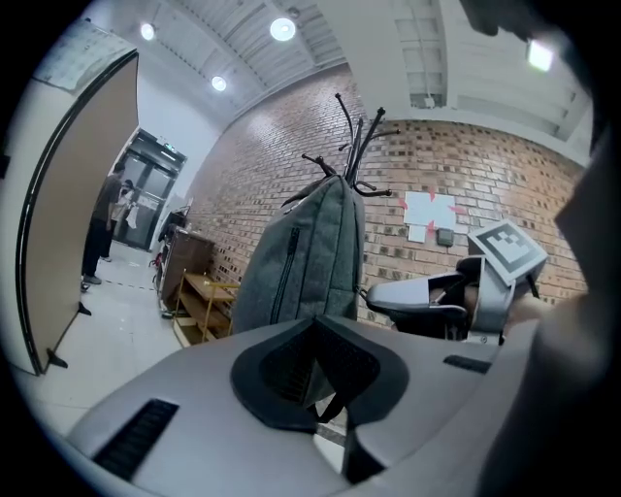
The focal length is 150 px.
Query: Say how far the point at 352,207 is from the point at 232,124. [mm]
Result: 5312 millimeters
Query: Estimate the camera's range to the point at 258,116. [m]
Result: 2.326 meters
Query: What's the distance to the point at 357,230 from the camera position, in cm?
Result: 22.2 centimeters
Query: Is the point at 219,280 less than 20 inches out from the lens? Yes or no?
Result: No
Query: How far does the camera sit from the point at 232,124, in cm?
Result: 329.1 centimeters
